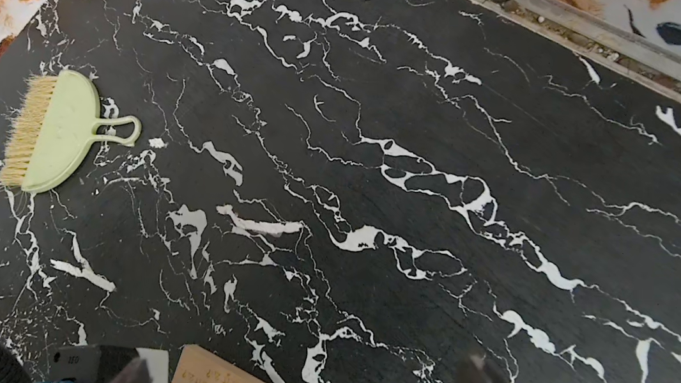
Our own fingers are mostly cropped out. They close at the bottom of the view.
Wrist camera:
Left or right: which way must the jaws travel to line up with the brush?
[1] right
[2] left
2
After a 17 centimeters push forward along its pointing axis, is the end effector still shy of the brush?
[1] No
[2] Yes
2
